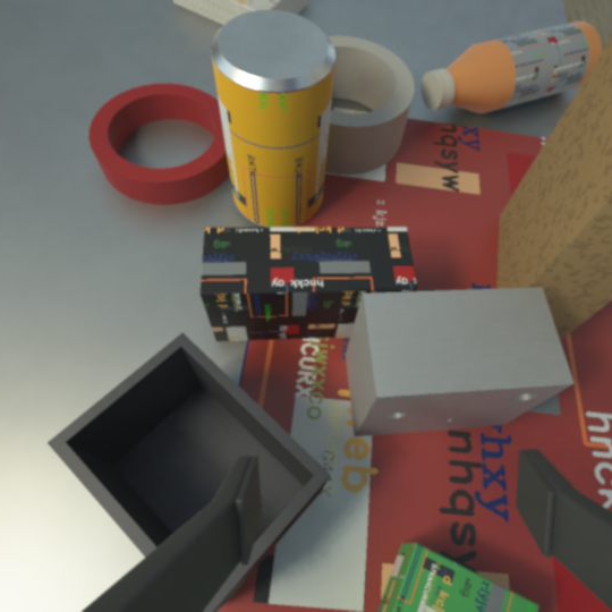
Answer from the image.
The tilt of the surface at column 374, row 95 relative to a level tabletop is 90°.
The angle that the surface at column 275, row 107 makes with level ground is 90°.
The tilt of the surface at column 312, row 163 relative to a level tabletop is 90°.
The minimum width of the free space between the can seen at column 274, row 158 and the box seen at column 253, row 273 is 4 centimeters.
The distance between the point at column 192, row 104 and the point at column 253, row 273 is 20 centimeters.
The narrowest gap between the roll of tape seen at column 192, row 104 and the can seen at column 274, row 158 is 1 centimeter.
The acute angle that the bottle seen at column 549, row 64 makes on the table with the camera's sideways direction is 23°.
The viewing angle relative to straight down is 28°.
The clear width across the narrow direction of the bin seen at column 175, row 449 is 6 centimeters.
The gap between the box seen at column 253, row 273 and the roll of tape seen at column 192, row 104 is 8 centimeters.
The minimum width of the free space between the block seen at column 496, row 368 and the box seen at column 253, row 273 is 1 centimeter.
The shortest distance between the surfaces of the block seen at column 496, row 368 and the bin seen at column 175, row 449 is 4 centimeters.
